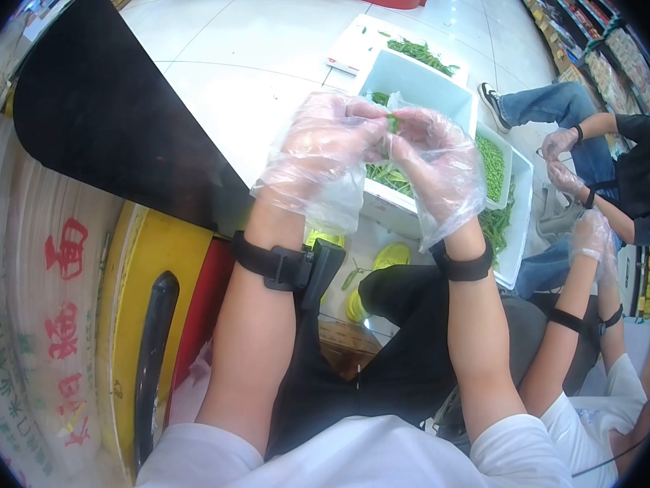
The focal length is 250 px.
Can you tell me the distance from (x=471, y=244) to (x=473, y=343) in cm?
11.8

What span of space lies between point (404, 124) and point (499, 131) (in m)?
1.034

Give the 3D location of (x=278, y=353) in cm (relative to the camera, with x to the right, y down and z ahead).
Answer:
(-4.4, 10.4, 22.0)

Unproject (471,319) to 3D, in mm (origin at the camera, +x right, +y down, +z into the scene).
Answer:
(162, 82, 231)

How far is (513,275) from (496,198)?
0.263 meters

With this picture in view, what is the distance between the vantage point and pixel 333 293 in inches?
30.43

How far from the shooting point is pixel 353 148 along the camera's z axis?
0.607ft

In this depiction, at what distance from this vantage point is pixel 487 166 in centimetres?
68.9

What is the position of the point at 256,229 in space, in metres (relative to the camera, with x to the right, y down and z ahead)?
(-0.053, -0.011, 0.190)

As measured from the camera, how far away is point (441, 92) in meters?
0.615

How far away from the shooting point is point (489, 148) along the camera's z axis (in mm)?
711

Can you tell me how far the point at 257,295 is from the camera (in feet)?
0.660

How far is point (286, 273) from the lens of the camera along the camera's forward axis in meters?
0.205

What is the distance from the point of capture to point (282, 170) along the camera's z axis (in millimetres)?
172

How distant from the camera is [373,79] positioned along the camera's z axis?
2.386 ft

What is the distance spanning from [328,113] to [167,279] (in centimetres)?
17.4

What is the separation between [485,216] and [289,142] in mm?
811
